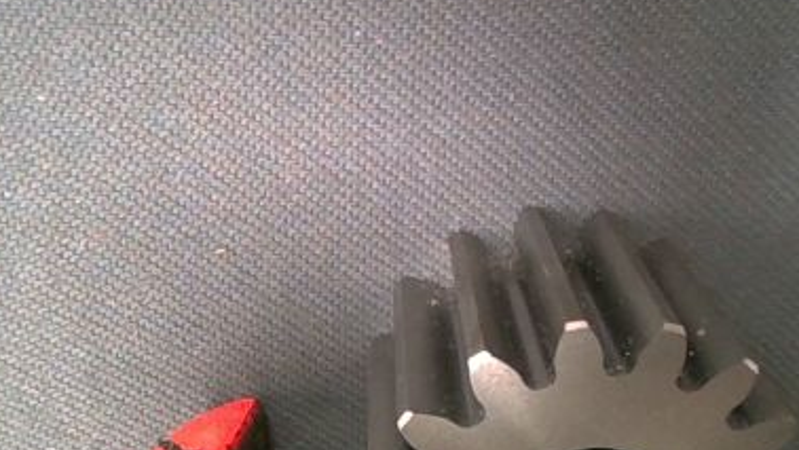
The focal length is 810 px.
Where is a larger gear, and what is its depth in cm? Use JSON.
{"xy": [573, 421], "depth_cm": 7.4}
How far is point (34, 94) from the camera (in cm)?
8.0
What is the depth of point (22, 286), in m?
0.088
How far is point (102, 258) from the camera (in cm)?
8.7
